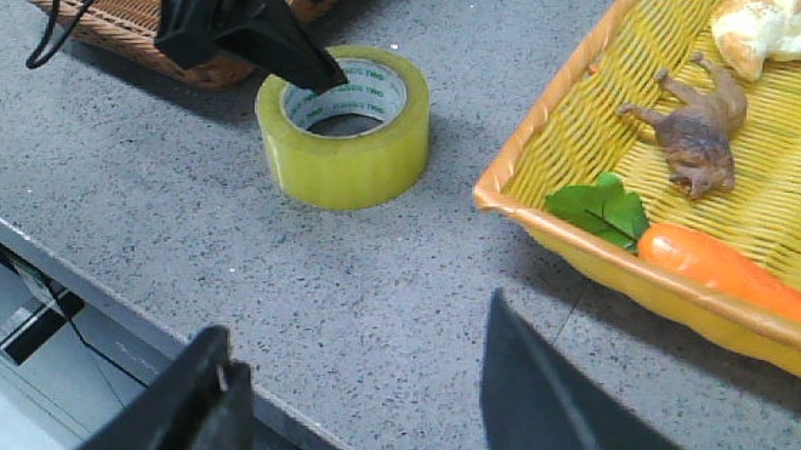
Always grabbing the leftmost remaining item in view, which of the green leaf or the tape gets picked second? the green leaf
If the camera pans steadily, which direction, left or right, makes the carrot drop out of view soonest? left
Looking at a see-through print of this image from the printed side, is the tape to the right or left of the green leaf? left
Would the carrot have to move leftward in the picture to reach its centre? yes
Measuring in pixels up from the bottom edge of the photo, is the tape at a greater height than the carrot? yes
